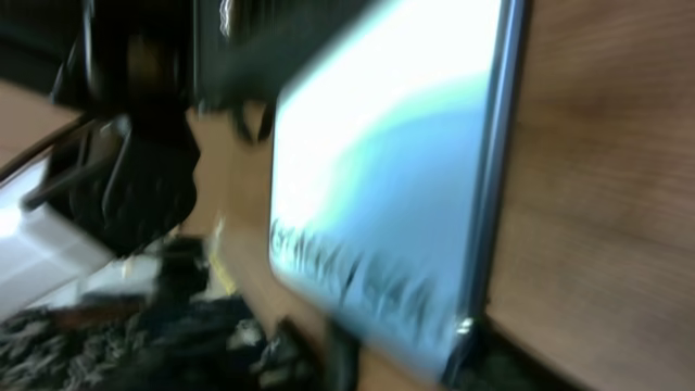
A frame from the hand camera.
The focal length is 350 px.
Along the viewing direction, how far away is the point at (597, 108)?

10.0in

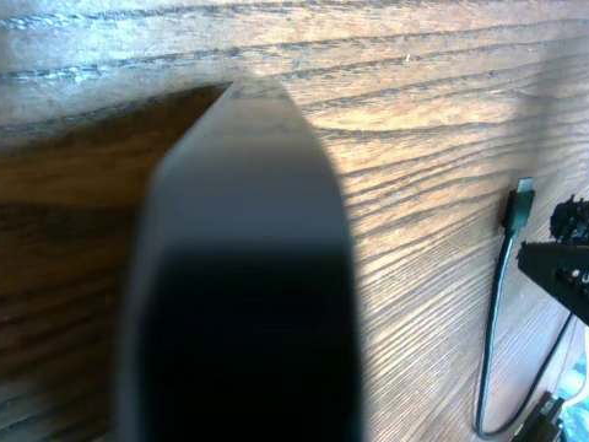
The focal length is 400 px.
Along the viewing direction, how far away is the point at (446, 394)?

9.2in

